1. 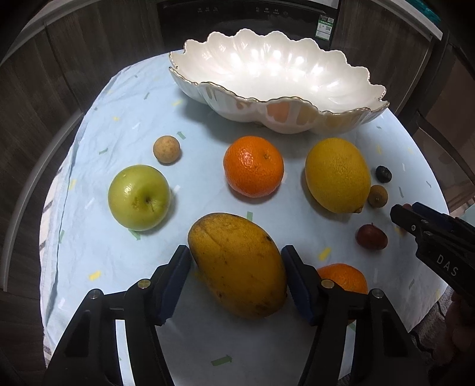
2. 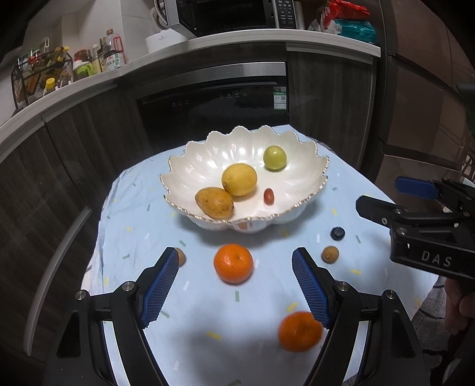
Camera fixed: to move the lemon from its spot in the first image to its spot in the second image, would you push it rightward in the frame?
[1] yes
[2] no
2
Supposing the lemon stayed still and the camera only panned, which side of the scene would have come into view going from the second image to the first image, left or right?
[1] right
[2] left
2
